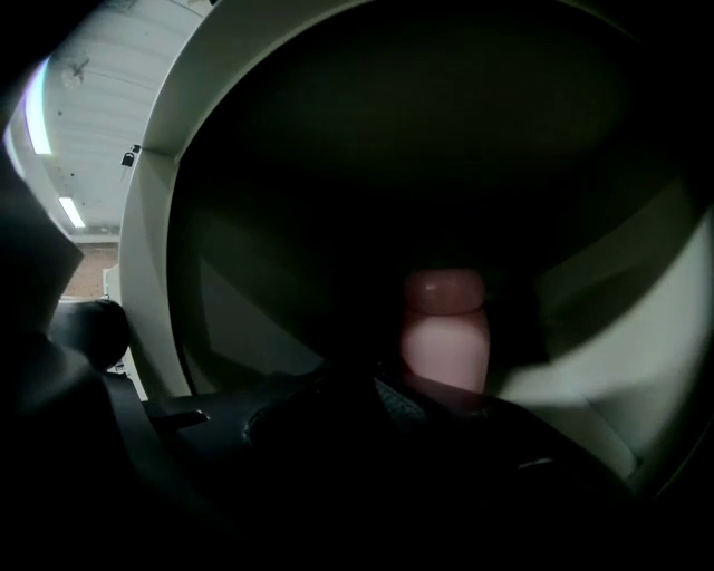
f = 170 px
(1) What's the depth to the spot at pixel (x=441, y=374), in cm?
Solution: 10.7 centimeters.
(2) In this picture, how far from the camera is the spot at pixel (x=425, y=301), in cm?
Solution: 10.9 centimeters.
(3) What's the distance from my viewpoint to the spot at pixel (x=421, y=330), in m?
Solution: 0.111 meters.
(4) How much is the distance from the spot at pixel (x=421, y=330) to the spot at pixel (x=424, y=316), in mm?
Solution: 10 millimeters.
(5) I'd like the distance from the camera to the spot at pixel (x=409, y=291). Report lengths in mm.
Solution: 112 millimeters.
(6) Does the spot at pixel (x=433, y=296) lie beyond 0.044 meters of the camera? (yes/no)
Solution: Yes.
